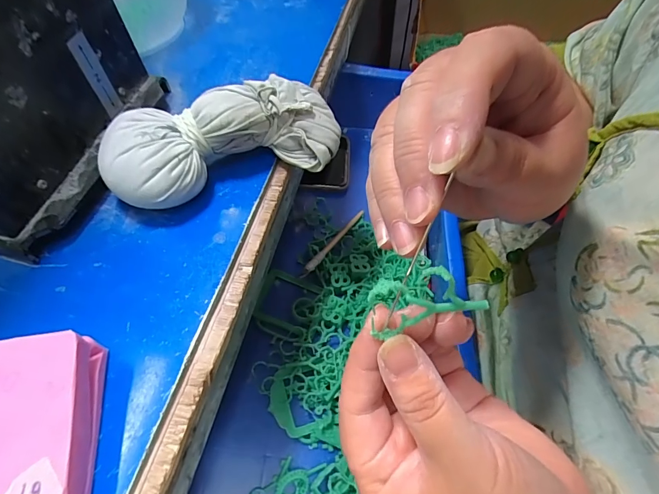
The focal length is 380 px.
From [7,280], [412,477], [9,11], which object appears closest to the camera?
[412,477]

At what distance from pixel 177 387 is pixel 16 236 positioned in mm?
125

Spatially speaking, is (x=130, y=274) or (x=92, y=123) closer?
(x=130, y=274)

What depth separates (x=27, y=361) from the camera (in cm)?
15.9

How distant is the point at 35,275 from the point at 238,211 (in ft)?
0.382

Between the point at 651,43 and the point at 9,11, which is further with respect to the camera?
the point at 651,43

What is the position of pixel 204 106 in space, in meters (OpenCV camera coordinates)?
(-0.071, -0.079, 0.218)

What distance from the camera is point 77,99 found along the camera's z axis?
230 millimetres

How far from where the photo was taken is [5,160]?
195mm

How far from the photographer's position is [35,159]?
211mm

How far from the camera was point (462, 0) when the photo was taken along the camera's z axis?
2.577ft

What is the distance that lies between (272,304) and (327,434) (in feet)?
0.387

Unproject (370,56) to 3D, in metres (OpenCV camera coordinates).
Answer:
(0.100, -0.461, 0.930)

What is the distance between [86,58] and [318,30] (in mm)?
183

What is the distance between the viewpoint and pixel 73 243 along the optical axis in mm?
225

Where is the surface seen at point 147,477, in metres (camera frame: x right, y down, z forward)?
(-0.077, 0.097, 0.163)

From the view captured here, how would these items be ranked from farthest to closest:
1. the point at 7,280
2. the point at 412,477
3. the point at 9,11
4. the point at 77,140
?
the point at 77,140 > the point at 7,280 > the point at 9,11 > the point at 412,477

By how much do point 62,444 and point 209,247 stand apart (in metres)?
0.110

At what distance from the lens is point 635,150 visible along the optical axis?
19.1 centimetres

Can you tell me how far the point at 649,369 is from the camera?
16.6 cm

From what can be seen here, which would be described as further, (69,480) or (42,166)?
(42,166)

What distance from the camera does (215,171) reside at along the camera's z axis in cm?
24.5

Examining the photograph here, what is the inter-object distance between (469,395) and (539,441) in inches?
1.20
